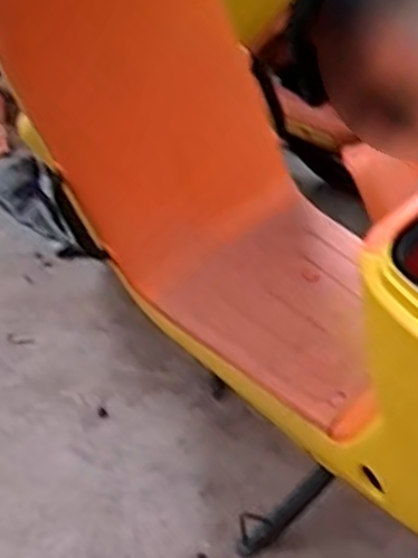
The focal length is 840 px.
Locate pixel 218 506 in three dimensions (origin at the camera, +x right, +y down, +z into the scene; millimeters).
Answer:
(13, 301, 1090)

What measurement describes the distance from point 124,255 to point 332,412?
358 millimetres

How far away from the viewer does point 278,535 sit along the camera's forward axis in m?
1.034

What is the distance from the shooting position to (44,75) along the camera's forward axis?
1.056 meters

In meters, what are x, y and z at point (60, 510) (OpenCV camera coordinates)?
(-0.190, 0.297, 1.055)

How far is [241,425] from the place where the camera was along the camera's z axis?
121.3 centimetres

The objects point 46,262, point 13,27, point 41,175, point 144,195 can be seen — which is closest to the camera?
point 13,27

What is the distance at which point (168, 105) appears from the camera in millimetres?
1109

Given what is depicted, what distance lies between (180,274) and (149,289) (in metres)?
0.047

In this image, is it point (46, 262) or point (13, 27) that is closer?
point (13, 27)

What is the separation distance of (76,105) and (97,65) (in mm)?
56

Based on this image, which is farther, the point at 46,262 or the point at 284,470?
the point at 46,262

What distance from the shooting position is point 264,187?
3.744ft

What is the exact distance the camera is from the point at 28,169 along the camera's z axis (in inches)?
64.99

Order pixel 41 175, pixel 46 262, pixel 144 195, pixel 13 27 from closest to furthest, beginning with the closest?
1. pixel 13 27
2. pixel 144 195
3. pixel 46 262
4. pixel 41 175

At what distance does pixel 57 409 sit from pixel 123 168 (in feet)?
1.186

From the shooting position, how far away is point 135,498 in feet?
3.572

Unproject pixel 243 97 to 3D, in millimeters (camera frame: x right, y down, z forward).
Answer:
(45, -235, 1124)

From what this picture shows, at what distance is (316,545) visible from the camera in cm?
103.8

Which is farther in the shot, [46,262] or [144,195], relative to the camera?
[46,262]

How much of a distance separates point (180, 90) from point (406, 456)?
556 mm

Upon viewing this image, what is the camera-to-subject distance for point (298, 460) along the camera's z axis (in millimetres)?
1141

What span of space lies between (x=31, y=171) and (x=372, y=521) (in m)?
0.971
